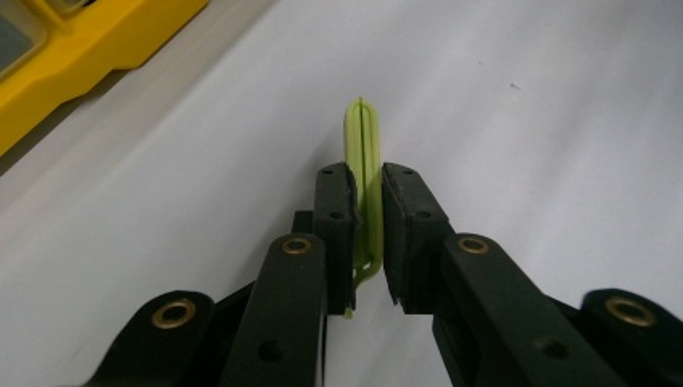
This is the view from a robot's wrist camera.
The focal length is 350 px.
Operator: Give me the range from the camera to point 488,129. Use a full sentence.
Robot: Point 488,129 lies at roughly 15.3 centimetres from the camera.
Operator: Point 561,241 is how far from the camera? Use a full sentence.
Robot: The camera's distance to point 561,241 comes out to 13.6 centimetres.
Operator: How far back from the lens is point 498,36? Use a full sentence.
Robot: The camera's distance to point 498,36 comes out to 17.0 centimetres.
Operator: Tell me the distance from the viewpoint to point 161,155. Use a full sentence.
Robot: Point 161,155 lies at roughly 14.7 centimetres from the camera.
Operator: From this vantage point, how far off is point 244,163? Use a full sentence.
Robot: The camera's distance to point 244,163 comes out to 14.6 centimetres.
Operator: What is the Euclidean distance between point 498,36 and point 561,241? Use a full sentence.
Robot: The distance of point 498,36 from point 561,241 is about 10.2 centimetres.
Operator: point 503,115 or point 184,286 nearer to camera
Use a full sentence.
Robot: In this photo, of point 503,115 and point 184,286, the one closer to the camera is point 184,286.
